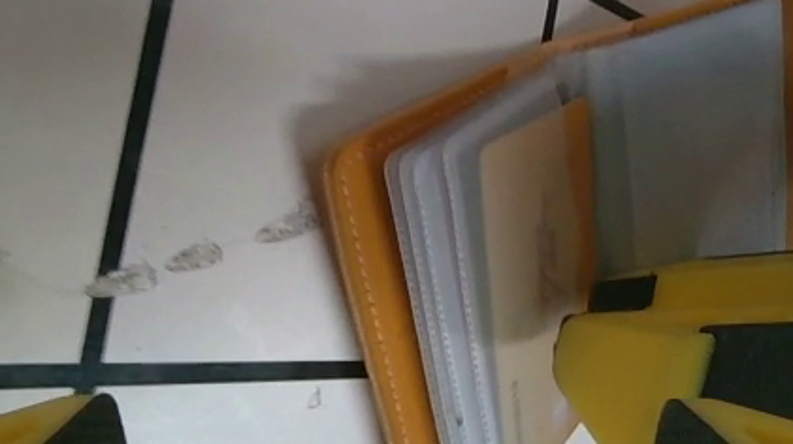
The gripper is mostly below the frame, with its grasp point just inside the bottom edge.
Operator: Tell me how much farther the gripper must advance to line up with the card holder near (355, 172). Answer in a sentence.
Robot: In the gripper's forward direction, the gap from the tips to the card holder near (355, 172) measures 5.6 cm.
Operator: Could you tell me the side and height adjustment to line the gripper up with the card holder near (355, 172)? Answer in a sentence.
Robot: Aiming the tool tip at the card holder near (355, 172) without moving forward requires 0.6 cm to the left and 0.8 cm up.
